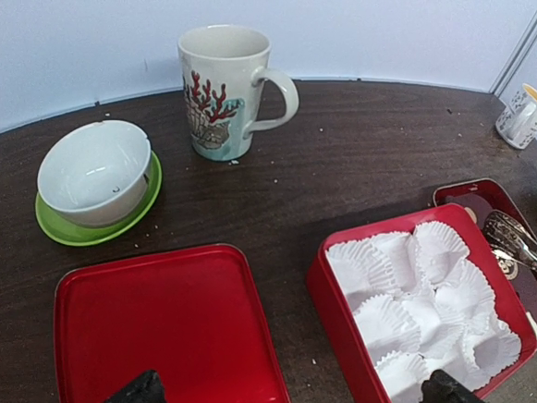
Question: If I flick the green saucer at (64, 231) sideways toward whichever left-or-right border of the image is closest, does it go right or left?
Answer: Left

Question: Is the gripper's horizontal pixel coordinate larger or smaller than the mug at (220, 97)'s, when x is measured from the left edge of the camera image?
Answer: Larger

